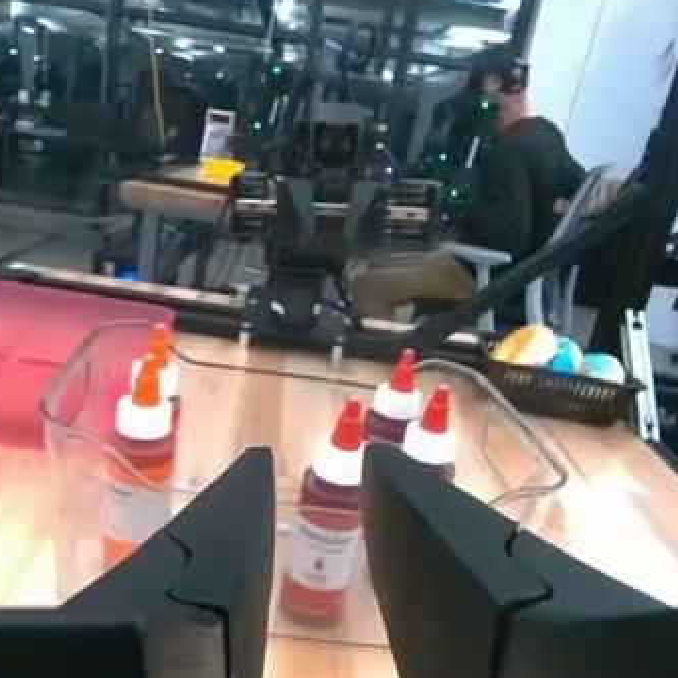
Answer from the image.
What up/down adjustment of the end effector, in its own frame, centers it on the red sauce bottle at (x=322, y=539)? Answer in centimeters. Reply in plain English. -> Move 13.5 centimeters down.
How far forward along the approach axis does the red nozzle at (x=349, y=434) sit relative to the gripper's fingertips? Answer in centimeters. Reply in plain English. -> I'd say 18.3 centimeters.
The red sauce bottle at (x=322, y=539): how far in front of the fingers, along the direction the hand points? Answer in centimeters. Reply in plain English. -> 17.4 centimeters or so.
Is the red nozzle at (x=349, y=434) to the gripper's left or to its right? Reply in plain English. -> Right, as far as I can tell.
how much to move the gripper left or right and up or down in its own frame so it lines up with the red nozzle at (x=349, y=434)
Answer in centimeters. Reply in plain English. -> Shift 2.9 centimeters right and 8.3 centimeters down.
